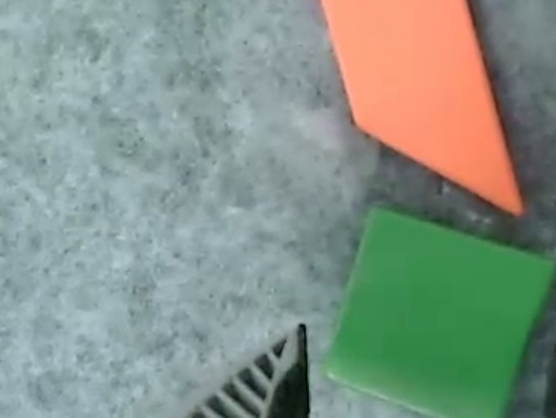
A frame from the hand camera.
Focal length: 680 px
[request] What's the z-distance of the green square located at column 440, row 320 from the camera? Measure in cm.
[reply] roughly 12.6 centimetres
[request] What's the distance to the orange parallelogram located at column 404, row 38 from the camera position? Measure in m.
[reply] roughly 0.123 metres
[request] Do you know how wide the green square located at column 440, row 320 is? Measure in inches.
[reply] roughly 1.4 inches
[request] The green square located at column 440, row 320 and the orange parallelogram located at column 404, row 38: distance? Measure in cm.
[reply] roughly 5.2 centimetres
